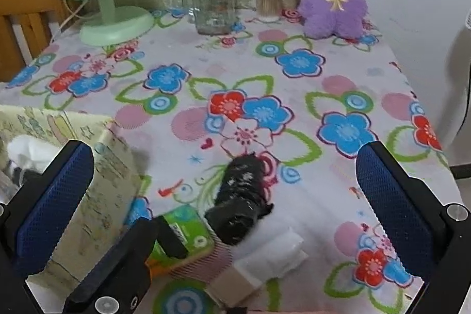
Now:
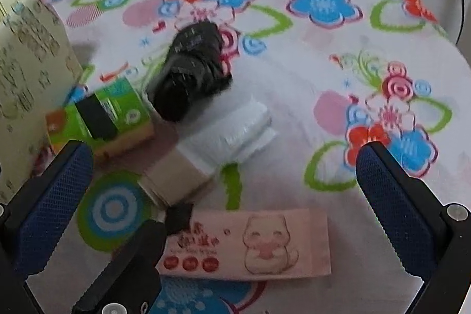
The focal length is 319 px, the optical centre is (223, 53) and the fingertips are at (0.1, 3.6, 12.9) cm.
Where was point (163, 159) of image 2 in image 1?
[223, 273]
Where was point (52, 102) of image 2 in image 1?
[123, 216]
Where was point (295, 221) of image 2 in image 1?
out of view
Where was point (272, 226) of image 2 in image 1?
out of view
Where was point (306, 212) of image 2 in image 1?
[324, 313]
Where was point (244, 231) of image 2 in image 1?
out of view
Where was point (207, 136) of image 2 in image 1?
[256, 257]
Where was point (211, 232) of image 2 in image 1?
out of view
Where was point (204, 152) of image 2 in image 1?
[253, 269]
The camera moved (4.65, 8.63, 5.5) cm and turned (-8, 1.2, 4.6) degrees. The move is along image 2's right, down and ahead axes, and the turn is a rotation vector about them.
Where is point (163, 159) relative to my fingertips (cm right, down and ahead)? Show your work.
In image 1: (223, 273)
Lens distortion: too large to triangulate
Depth ≈ 18.7 cm
Right of the camera ≈ -3.7 cm
Down from the camera ≈ 6.6 cm
Offset = (right, down, depth) − fingertips = (-3.7, 6.6, 18.7) − (0.1, 3.6, 12.9) = (-3.8, 3.0, 5.8) cm
Between the fingers? no
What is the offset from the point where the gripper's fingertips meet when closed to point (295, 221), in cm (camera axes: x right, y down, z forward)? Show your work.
In image 1: out of view, so can't triangulate
Depth ≈ 14.8 cm
Right of the camera ≈ 3.8 cm
Down from the camera ≈ 8.9 cm
Offset = (right, down, depth) − fingertips = (3.8, 8.9, 14.8) − (0.1, 3.6, 12.9) = (3.7, 5.3, 1.9) cm
Between the fingers? no
